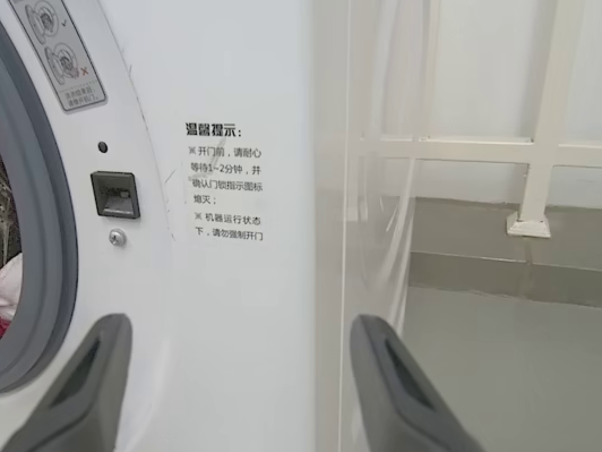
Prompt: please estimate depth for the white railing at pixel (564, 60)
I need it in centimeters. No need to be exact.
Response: approx. 93 centimeters

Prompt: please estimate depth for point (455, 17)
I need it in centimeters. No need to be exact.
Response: approx. 98 centimeters

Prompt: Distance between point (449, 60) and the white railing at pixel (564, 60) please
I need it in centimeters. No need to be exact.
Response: approx. 18 centimeters

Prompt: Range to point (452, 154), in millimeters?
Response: approx. 1026 millimeters

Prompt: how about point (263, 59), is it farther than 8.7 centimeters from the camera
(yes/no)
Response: yes

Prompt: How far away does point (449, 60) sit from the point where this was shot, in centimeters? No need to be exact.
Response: approx. 101 centimeters

